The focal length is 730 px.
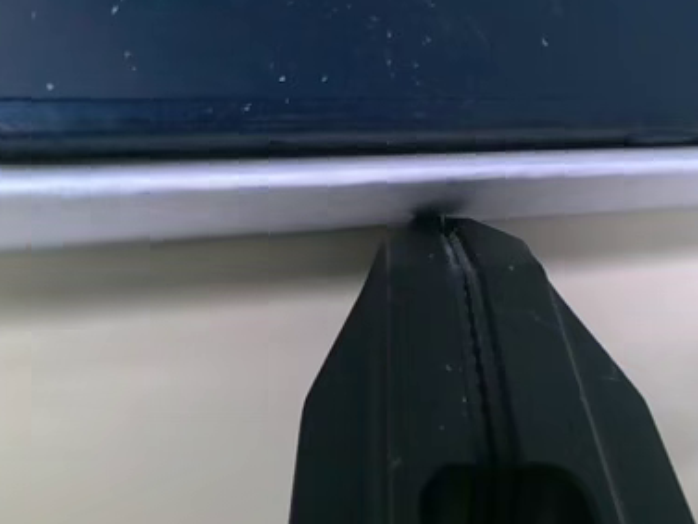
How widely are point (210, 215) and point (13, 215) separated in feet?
0.071

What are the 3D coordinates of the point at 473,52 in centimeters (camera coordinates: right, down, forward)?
(1.6, -2.7, 9.2)

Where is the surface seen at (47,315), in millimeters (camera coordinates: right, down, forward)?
(-37, 6, 92)

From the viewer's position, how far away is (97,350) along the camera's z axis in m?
0.092

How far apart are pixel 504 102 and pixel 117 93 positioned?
0.154 ft

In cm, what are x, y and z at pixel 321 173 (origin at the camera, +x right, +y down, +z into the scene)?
(-0.3, -1.1, 8.6)

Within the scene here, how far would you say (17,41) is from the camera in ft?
0.251

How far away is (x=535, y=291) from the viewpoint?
0.072m

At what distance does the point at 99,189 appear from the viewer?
8.0 centimetres

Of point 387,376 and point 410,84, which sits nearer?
point 387,376

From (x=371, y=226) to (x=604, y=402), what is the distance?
1.71 inches

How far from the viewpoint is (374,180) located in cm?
8.8

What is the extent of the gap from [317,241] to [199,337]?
1.9 cm

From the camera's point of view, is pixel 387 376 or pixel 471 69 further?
pixel 471 69

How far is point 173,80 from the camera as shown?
79 millimetres

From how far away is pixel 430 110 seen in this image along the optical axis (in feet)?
0.289

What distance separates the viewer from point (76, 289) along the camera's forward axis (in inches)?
3.67

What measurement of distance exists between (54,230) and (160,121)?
21 mm

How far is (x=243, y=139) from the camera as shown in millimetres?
81

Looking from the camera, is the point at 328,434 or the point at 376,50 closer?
the point at 328,434

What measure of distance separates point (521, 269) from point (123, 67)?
48 mm
